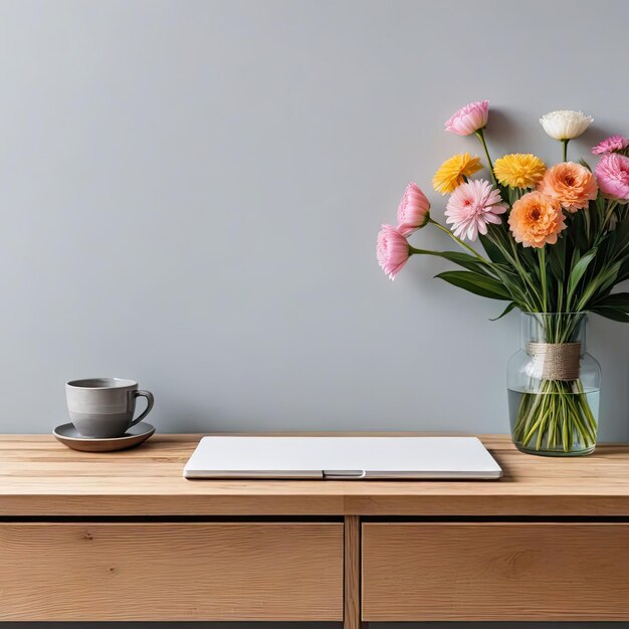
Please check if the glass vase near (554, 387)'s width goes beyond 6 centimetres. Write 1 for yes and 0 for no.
1
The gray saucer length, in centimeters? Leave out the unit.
12
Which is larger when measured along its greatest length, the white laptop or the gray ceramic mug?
white laptop
